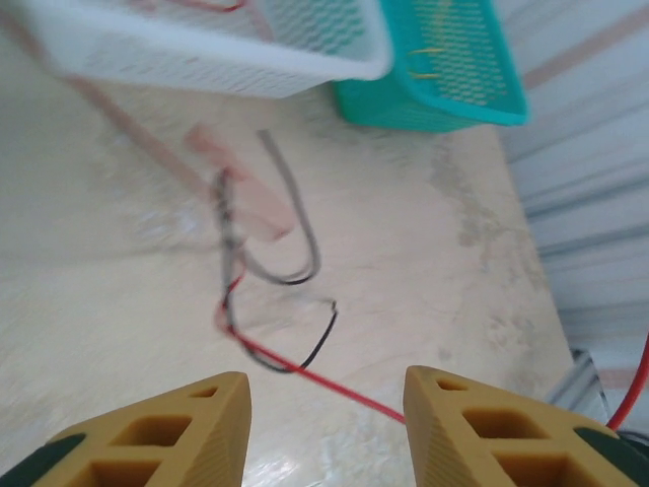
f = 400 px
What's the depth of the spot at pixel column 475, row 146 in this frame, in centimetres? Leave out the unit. 61
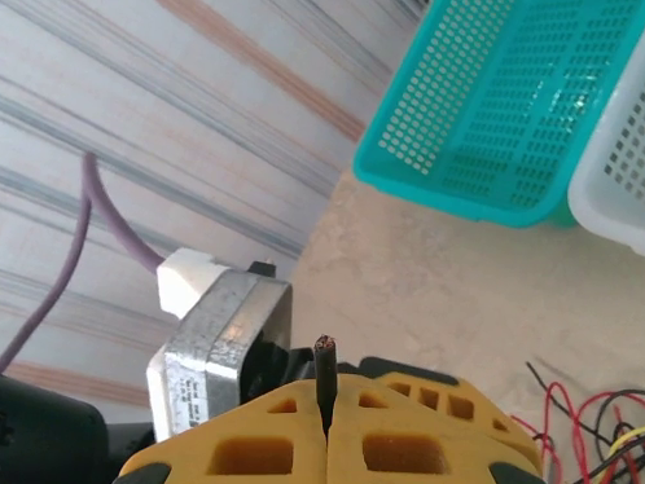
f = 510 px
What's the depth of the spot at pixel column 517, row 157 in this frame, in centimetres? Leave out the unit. 55
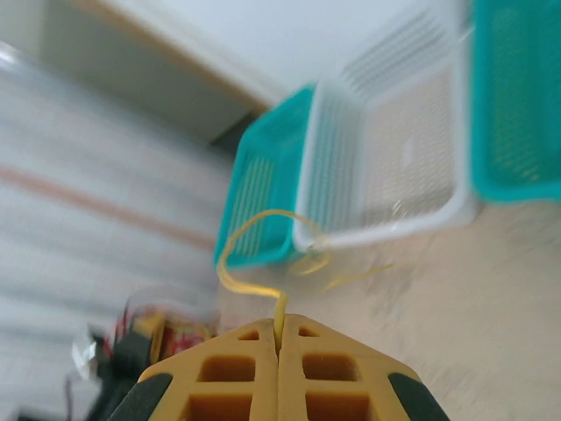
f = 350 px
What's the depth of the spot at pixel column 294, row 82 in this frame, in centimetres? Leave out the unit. 81
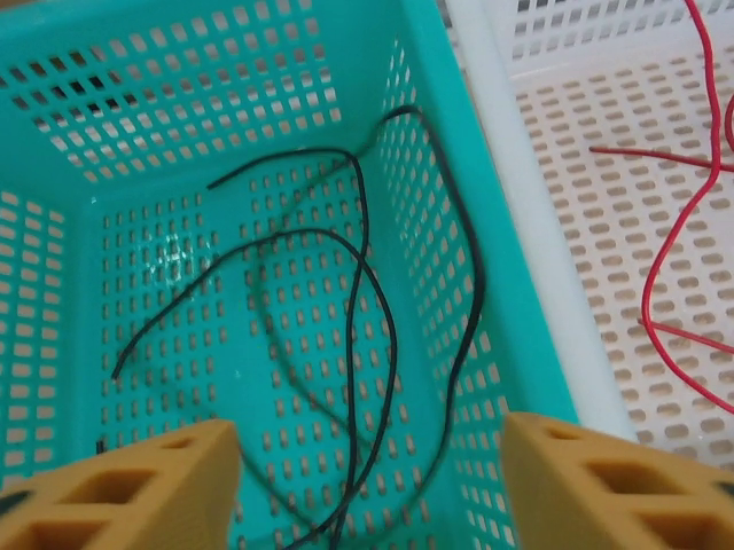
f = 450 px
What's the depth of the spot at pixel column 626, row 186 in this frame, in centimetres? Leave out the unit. 24
